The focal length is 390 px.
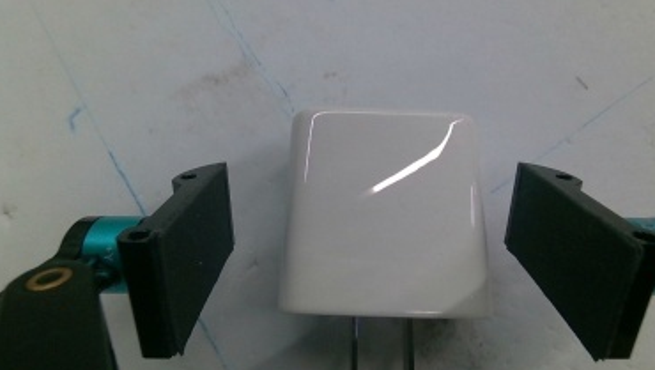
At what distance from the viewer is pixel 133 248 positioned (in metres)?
0.06

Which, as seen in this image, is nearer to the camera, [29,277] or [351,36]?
[29,277]

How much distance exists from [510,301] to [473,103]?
0.06m

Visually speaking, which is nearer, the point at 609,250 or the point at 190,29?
the point at 609,250

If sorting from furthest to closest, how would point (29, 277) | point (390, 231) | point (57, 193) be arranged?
1. point (57, 193)
2. point (390, 231)
3. point (29, 277)

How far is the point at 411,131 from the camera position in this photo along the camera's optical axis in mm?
92

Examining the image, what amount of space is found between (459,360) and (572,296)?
40 millimetres

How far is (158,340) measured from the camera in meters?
0.07

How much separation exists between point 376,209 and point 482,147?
5.4cm

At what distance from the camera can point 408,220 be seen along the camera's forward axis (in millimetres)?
86

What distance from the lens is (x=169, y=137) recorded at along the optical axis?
0.12 meters

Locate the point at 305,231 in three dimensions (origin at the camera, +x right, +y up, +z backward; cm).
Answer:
(-0.5, -1.0, -8.5)

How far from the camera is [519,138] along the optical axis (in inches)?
4.79

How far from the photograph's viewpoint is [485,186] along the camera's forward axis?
117 millimetres

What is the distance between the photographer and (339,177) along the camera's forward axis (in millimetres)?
89

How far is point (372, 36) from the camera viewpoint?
133mm

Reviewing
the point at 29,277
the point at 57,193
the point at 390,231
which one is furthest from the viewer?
the point at 57,193

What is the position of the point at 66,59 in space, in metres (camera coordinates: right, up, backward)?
(-0.087, 0.042, -0.129)

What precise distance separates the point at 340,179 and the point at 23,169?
9.9cm

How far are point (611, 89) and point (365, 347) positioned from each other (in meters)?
0.12

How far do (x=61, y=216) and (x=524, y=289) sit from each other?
13.5cm

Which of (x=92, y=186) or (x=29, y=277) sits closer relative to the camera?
(x=29, y=277)

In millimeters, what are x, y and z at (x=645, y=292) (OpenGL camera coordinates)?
(52, -18, -61)
